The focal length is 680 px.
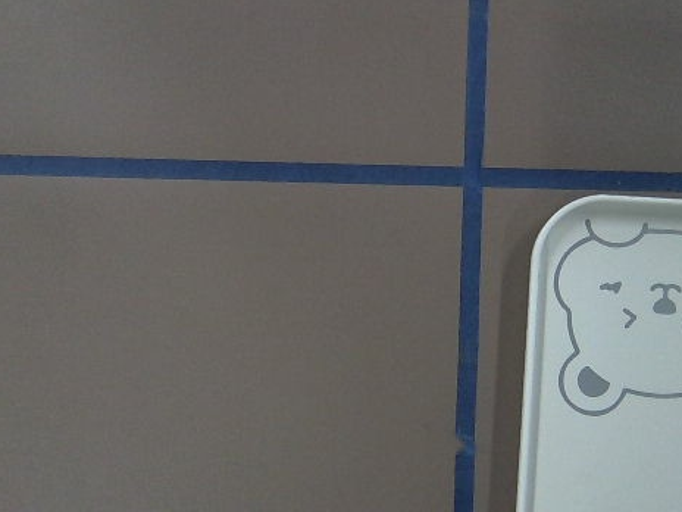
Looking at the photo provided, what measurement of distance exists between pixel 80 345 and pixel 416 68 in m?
0.22

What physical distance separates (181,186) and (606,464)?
25.7cm

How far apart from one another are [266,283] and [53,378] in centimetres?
11.9

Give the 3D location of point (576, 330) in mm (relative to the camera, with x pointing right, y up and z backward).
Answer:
(119, -38, -345)

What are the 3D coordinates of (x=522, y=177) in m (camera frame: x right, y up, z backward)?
(0.092, 0.040, -0.347)

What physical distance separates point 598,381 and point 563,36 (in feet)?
0.57

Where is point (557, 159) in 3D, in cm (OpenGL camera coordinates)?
(10.9, 4.8, -34.7)

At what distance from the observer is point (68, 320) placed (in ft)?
1.13

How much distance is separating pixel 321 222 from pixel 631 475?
0.666ft

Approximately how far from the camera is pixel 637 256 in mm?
345

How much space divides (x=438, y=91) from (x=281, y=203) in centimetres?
9.7

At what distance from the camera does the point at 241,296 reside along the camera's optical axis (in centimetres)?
34.6

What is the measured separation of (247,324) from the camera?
13.61 inches

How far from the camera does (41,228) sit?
0.35 meters

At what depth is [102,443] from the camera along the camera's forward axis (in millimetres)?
344

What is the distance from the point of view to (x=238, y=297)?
1.135ft

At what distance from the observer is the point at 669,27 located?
34.8 cm

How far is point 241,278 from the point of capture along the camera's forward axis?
34.6cm
